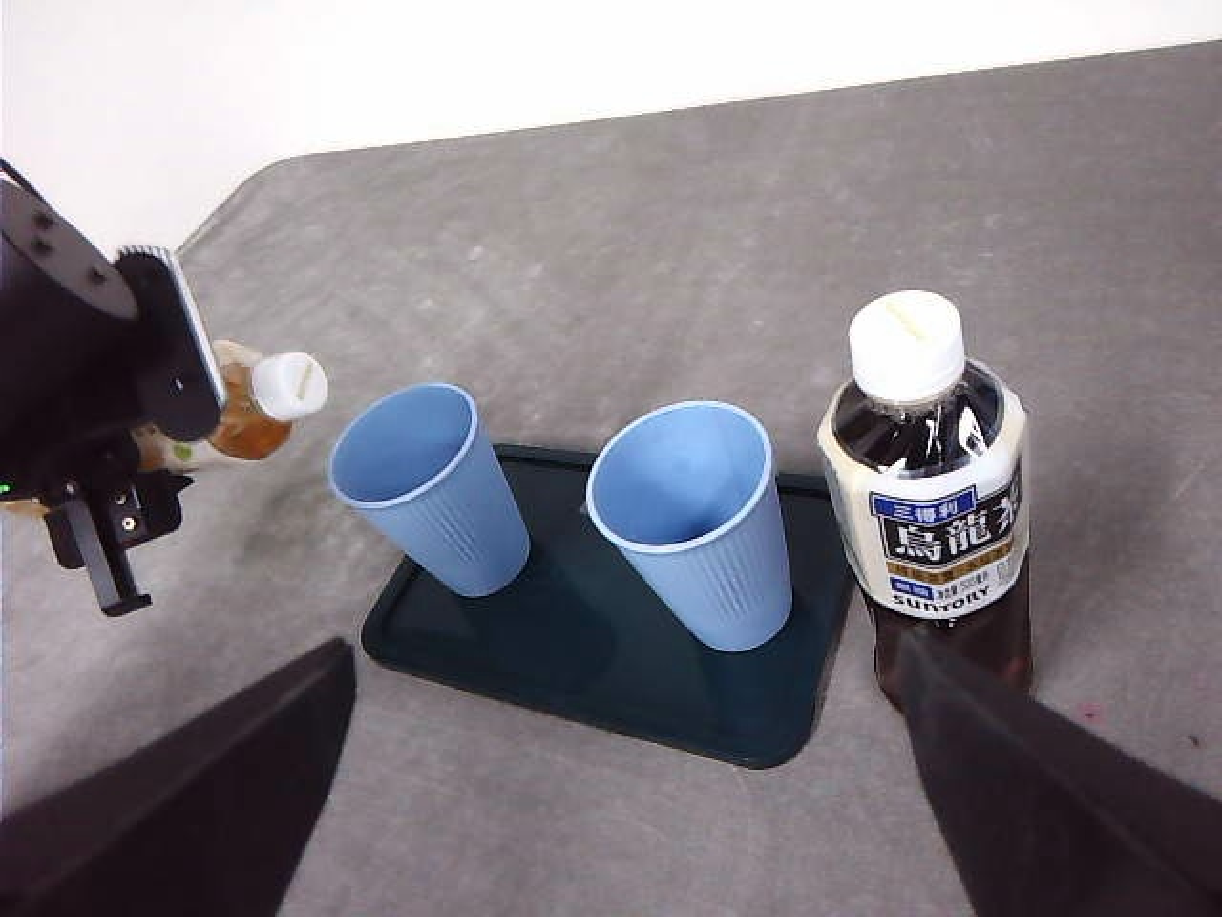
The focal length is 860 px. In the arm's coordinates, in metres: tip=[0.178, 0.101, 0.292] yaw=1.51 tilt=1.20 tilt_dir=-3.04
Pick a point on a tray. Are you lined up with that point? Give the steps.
Tray: at (579, 644)
Spot straight below the gripper: below the picture
Error right in the picture ≈ -0.126 m
Error up in the picture ≈ 0.187 m
Picture right, in the arm's axes = (cos(yaw), sin(yaw)) = (cos(1.51), sin(1.51)) = (0.061, 0.998)
Picture up, in the arm's axes = (-sin(yaw), cos(yaw)) = (-0.998, 0.061)
Move = error right × picture right + error up × picture up = -0.126 × (0.061, 0.998) + 0.187 × (-0.998, 0.061) = (-0.194, -0.114) m
New position = tip + move = (0.178, 0.101) + (-0.194, -0.114) = (-0.016, -0.013) m
Distance to move = √((-0.194)² + (-0.114)²) = 0.225 m
Lined up (within 0.02 m)? 0.225 ≥ 0.02, so no
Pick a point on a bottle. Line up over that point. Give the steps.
Bottle: at (923, 438)
Spot straight below the gripper: below the picture
Error right in the picture ≈ 0.055 m
Error up in the picture ≈ 0.116 m
Picture right, in the arm's axes = (cos(yaw), sin(yaw)) = (cos(1.51), sin(1.51)) = (0.061, 0.998)
Picture up, in the arm's axes = (-sin(yaw), cos(yaw)) = (-0.998, 0.061)
Move = error right × picture right + error up × picture up = 0.055 × (0.061, 0.998) + 0.116 × (-0.998, 0.061) = (-0.112, 0.062) m
New position = tip + move = (0.178, 0.101) + (-0.112, 0.062) = (0.066, 0.163) m
Distance to move = √((-0.112)² + 0.062²) = 0.128 m
Lined up before the move (within 0.02 m)? 0.128 ≥ 0.02, so no
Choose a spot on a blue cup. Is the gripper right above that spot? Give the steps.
Blue cup: at (413, 463)
Spot straight below the gripper: below the picture
Error right in the picture ≈ -0.196 m
Error up in the picture ≈ 0.273 m
Picture right, in the arm's axes = (cos(yaw), sin(yaw)) = (cos(1.51), sin(1.51)) = (0.061, 0.998)
Picture up, in the arm's axes = (-sin(yaw), cos(yaw)) = (-0.998, 0.061)
Move = error right × picture right + error up × picture up = -0.196 × (0.061, 0.998) + 0.273 × (-0.998, 0.061) = (-0.284, -0.179) m
New position = tip + move = (0.178, 0.101) + (-0.284, -0.179) = (-0.106, -0.078) m
Distance to move = √((-0.284)² + (-0.179)²) = 0.336 m
Lined up (within 0.02 m)? 0.336 ≥ 0.02, so no
